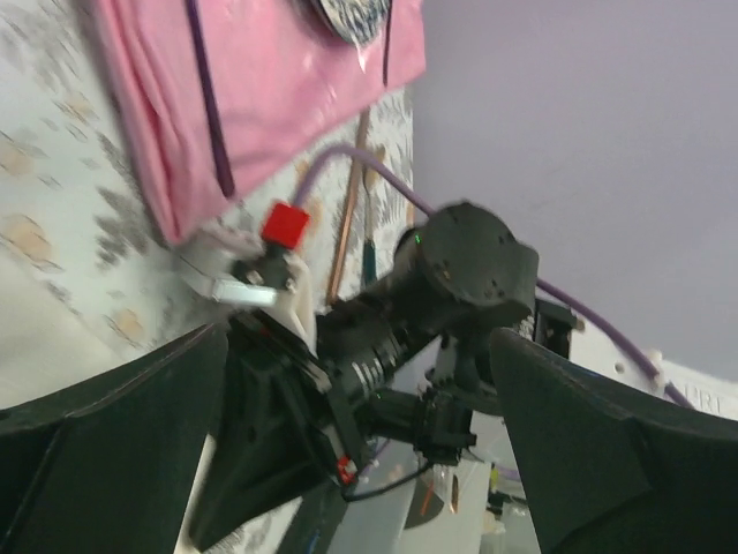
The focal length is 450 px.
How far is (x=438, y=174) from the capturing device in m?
0.69

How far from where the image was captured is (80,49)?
16.4 centimetres

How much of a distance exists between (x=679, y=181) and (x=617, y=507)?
647 mm

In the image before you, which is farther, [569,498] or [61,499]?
[569,498]

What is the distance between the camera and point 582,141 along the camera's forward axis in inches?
23.45

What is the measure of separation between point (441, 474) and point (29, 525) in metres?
1.18

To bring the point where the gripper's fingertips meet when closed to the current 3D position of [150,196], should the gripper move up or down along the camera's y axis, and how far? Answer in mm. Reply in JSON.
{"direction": "up", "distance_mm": 55}

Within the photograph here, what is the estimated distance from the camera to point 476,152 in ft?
2.14

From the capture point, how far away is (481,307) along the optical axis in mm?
217

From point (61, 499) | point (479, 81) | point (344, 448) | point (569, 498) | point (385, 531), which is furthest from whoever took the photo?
point (385, 531)

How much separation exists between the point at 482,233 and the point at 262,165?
138 millimetres

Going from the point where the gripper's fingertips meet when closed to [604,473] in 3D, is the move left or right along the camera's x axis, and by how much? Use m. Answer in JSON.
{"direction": "right", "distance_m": 0.045}

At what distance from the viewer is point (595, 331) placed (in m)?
0.30

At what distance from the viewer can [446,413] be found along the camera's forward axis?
51.7 centimetres

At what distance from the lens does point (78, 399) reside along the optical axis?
0.08 m

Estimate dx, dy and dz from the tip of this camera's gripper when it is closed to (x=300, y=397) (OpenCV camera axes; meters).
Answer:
(-0.029, 0.042, 0.084)

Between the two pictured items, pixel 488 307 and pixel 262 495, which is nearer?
pixel 488 307

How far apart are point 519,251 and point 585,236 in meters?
0.49

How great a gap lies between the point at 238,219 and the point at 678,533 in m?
0.25

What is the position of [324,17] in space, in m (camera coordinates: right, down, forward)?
(-0.024, -0.175, 0.299)

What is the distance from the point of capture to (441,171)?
0.68 m

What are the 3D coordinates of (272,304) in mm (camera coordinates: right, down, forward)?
(-40, 11, 210)

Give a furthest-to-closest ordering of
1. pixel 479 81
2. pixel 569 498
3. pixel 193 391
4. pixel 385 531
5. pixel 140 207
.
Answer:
1. pixel 385 531
2. pixel 479 81
3. pixel 140 207
4. pixel 193 391
5. pixel 569 498

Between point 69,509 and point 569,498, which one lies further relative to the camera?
point 569,498

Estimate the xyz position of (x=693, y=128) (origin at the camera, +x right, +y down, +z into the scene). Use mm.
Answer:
(408, -186, 546)

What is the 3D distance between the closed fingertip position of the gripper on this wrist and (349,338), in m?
0.11

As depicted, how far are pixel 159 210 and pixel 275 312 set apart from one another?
0.07m
